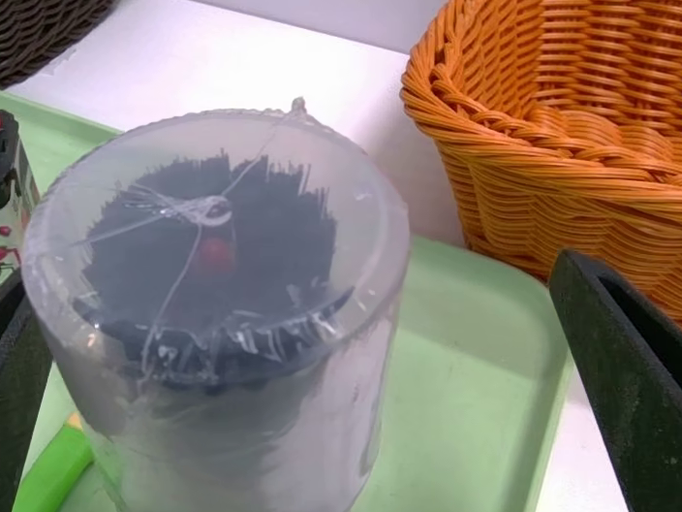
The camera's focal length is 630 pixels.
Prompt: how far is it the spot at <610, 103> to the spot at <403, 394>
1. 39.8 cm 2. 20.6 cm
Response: 2

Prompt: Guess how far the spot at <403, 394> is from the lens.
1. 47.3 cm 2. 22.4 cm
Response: 2

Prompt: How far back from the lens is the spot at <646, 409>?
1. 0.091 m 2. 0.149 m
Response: 1

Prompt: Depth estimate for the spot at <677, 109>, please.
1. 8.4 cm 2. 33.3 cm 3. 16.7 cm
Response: 2

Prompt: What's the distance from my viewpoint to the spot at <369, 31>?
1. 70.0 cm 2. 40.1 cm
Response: 2

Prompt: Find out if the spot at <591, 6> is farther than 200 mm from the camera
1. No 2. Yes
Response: 2

